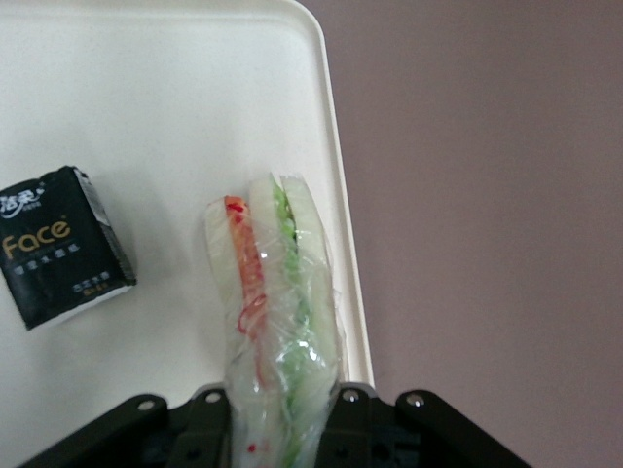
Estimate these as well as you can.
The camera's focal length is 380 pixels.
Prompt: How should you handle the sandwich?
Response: Grip it gently so the soft bread and filling don't get squashed.

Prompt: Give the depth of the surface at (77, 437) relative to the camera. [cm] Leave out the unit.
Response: 9

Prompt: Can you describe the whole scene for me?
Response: I see a pale tray with rounded corners on a plain brownish-mauve surface. On the tray are a sandwich in clear plastic, with red and green layers of filling, and a small black packet with "Face" in gold letters. My black gripper fingers reach in from the bottom, on either side of the sandwich.

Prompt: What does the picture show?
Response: My gripper is at a plastic-wrapped sandwich on a pale tray, with a black packet labelled "Face" to the left.

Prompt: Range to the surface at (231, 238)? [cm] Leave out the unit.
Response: 18

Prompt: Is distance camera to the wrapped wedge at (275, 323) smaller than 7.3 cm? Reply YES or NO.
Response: NO

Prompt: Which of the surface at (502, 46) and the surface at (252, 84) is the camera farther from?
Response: surface at (502, 46)

